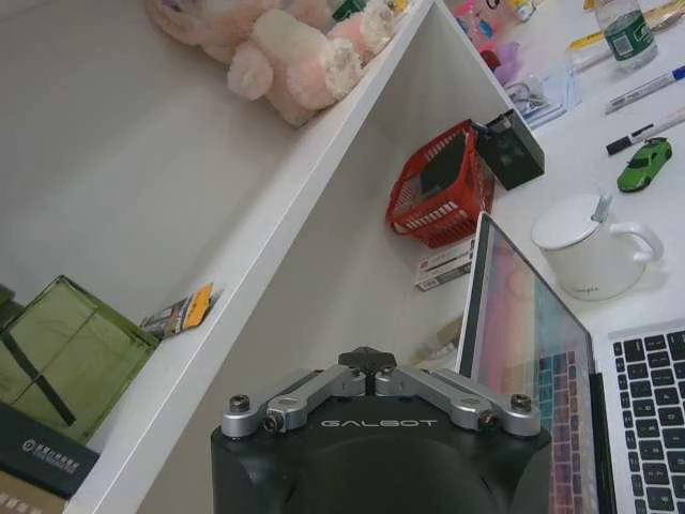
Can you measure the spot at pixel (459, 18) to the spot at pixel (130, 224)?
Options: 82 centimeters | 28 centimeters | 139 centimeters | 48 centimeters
139 centimeters
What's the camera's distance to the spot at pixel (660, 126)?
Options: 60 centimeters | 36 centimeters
60 centimeters
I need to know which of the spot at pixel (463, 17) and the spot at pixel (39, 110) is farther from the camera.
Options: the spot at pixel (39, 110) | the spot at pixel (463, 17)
the spot at pixel (463, 17)
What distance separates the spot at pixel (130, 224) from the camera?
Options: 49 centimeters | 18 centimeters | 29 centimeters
49 centimeters
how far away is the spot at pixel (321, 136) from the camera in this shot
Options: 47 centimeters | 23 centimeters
47 centimeters
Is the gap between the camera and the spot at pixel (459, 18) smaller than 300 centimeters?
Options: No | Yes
Yes
